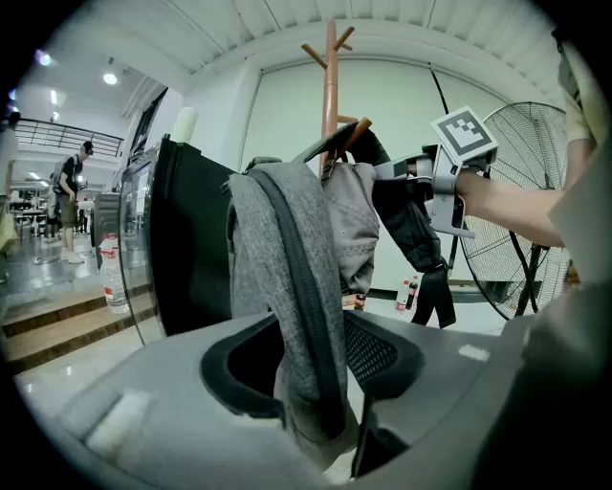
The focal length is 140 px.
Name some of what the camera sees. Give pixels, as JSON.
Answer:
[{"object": "rack", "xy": [329, 68]}]

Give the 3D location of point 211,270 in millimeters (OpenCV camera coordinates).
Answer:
(-266, 77, 351)

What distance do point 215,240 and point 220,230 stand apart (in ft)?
0.112

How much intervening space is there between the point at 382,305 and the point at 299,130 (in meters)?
1.420

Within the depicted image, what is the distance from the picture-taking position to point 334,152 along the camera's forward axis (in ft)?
0.742

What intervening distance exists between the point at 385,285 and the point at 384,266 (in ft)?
0.483

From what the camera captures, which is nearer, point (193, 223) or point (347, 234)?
point (347, 234)

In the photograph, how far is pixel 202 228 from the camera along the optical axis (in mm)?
313

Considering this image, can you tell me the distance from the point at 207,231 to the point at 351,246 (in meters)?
0.354

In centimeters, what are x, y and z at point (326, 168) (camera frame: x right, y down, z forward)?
(2.9, -11.8, 21.6)

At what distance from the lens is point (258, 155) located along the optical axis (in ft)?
3.461

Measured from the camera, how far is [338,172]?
0.200 m

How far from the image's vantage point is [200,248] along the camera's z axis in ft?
1.022

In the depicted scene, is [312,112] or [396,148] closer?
[396,148]

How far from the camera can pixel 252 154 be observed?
106.8 cm

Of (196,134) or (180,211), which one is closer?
(180,211)

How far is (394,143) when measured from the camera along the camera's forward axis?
803 mm

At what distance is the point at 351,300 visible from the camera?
0.871 meters
